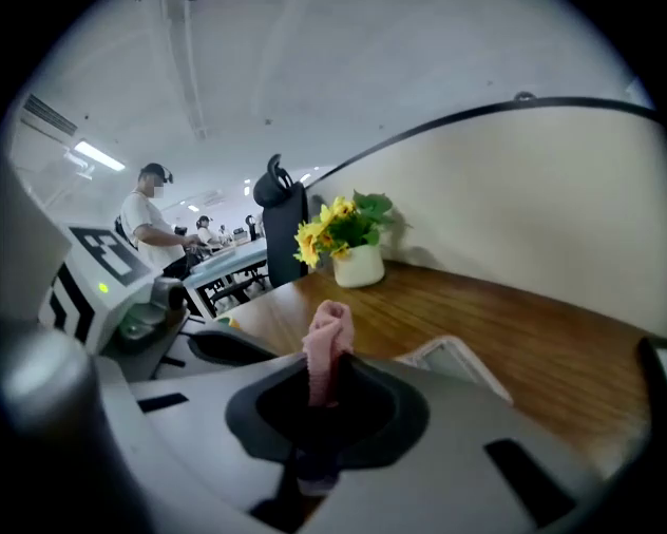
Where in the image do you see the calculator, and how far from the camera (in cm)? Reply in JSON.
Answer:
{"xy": [456, 364], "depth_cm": 9.8}

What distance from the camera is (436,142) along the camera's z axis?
19.8cm

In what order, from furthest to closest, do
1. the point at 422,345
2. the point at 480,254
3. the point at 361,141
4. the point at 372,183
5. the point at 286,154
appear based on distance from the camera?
the point at 361,141 > the point at 286,154 > the point at 372,183 > the point at 480,254 > the point at 422,345

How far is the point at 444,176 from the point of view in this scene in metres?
0.212

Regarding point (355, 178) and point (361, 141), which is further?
point (361, 141)

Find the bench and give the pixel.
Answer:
(544, 325)

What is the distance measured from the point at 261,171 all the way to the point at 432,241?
4.046 meters

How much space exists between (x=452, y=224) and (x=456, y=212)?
0.022 m

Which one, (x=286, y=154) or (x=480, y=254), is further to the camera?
(x=286, y=154)

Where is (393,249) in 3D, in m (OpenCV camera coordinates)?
(0.143, -0.042, 0.371)

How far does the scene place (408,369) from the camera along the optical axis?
0.066 meters

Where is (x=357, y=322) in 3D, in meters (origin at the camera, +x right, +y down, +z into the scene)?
(0.034, 0.078, 0.217)

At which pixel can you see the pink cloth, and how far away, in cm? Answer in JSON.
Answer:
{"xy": [329, 334], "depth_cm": 10.1}

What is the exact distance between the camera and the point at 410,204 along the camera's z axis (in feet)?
0.950

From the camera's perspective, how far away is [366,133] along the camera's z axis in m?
3.611

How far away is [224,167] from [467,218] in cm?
420.5

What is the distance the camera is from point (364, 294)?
27.7 centimetres

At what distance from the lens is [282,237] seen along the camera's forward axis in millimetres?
644

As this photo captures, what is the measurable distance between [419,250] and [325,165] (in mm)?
4229

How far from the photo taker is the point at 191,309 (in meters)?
0.876
